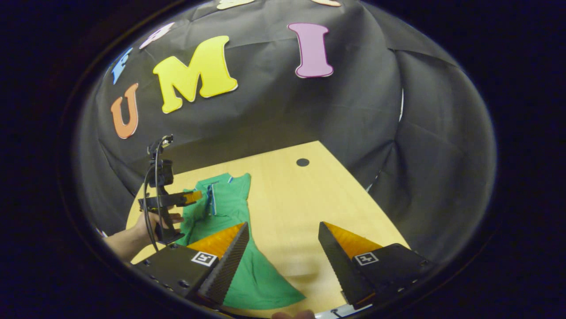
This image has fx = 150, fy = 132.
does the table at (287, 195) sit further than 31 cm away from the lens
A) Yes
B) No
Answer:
A)
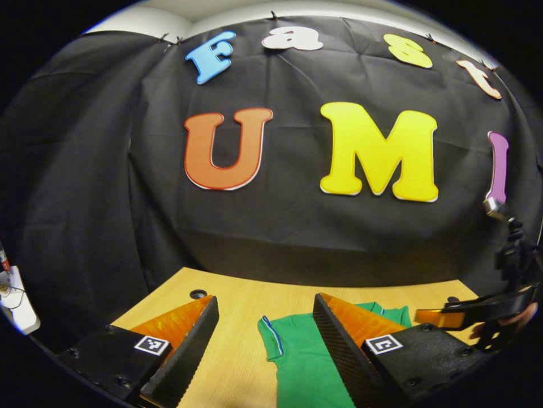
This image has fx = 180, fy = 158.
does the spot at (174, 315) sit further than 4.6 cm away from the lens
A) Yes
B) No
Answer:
A)
